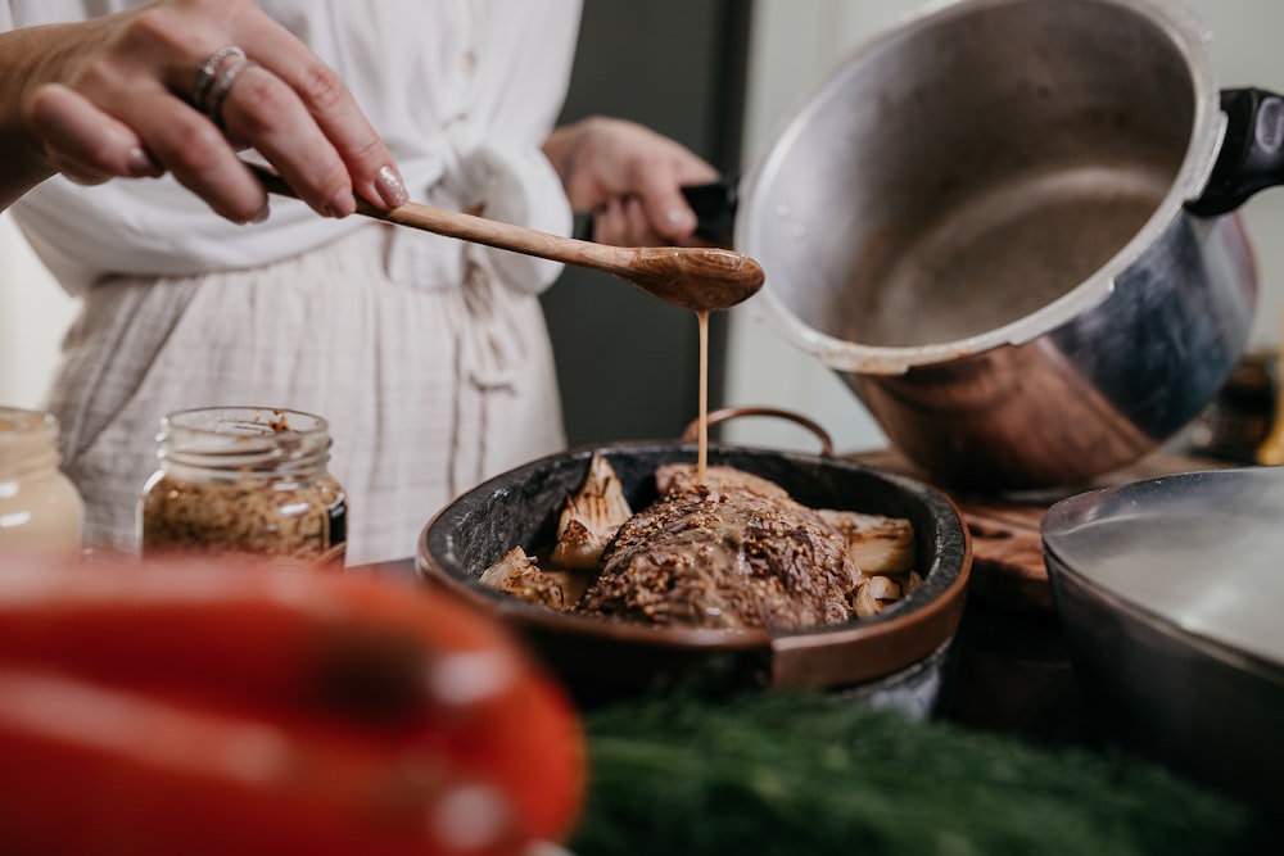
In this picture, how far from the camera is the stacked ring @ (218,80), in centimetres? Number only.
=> 35.4
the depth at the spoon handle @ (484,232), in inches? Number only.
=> 15.9
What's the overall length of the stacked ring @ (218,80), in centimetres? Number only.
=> 2.1
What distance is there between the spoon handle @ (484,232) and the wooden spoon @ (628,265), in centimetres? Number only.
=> 5.5
